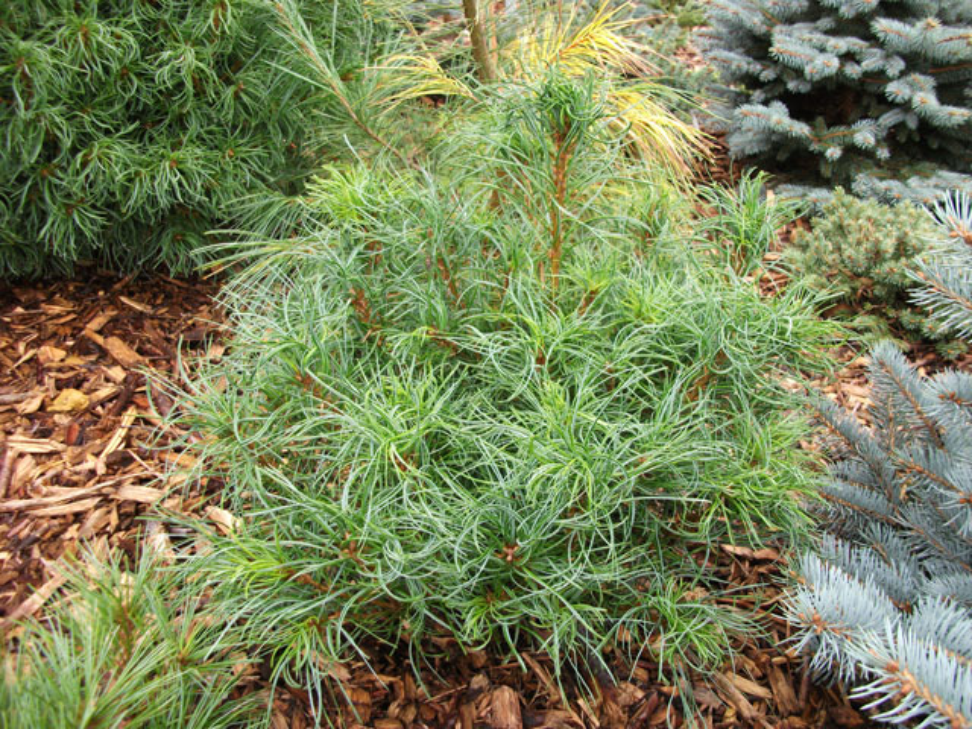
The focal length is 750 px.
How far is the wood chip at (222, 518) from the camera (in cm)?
213.1
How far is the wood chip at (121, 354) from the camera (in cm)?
275.0
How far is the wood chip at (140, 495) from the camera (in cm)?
223.0
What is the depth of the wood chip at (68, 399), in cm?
253.4
